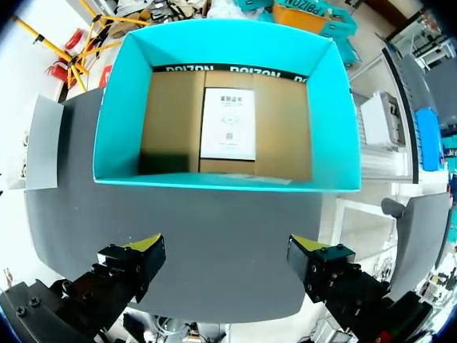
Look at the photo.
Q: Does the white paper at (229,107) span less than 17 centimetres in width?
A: yes
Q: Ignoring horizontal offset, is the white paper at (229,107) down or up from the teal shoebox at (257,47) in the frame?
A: down
